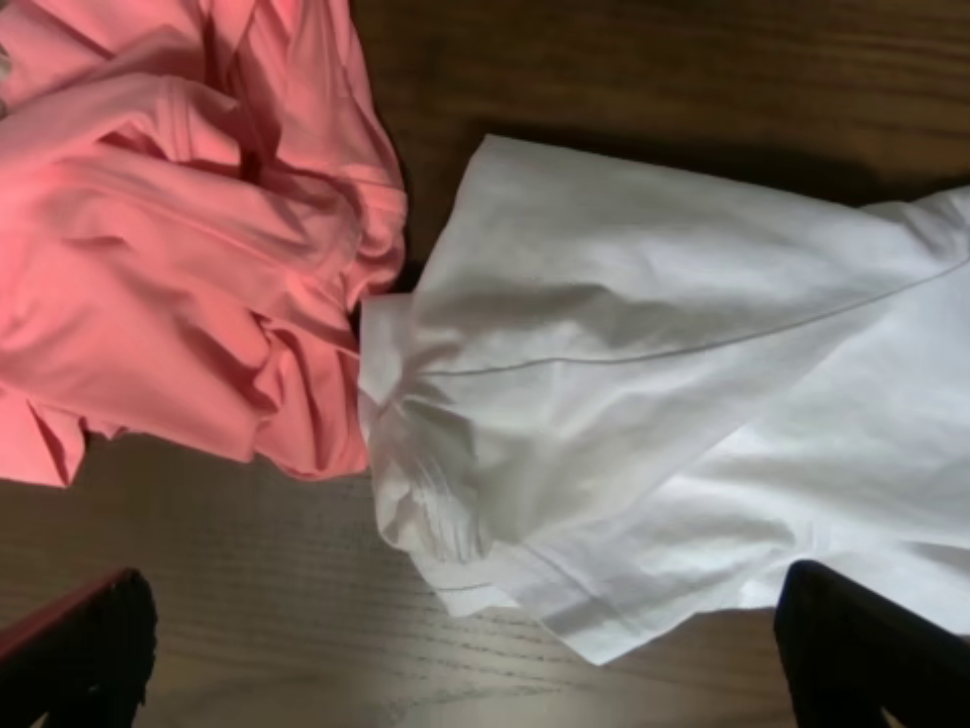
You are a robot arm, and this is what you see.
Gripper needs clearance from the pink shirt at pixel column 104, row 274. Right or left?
Right.
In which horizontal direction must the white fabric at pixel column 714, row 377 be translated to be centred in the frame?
Left.
